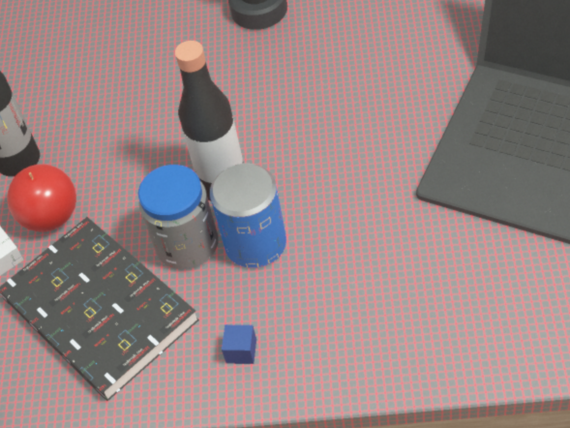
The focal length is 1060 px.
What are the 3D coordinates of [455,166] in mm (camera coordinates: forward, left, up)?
(1277, -203, 57)

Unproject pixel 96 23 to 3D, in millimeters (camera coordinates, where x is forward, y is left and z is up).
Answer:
(1517, 270, 272)

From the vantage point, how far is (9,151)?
1324 mm

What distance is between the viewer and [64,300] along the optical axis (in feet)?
3.984

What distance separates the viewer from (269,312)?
3.935 feet

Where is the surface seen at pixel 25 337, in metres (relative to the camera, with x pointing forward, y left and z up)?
(1.216, 0.298, -0.142)

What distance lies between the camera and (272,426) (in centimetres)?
112.3

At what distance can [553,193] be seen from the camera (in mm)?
1238

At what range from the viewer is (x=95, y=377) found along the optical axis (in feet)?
3.775

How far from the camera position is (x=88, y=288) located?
1.221 metres

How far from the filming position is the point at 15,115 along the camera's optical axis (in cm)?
129.7

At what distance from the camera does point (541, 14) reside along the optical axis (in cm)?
128.7
